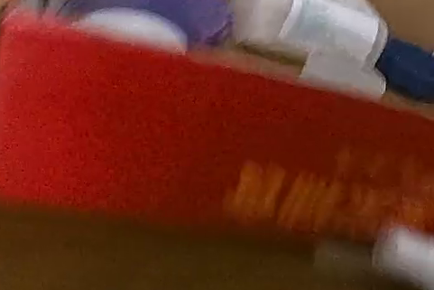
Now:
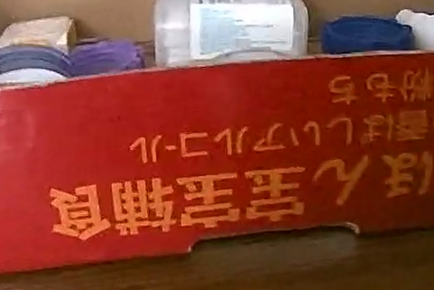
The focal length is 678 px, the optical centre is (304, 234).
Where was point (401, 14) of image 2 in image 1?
out of view
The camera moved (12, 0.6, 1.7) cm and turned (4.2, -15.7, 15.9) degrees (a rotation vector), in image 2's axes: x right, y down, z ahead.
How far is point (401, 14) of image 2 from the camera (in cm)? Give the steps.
Match in image 1: out of view, so can't triangulate
Depth by eye ≈ 41.8 cm
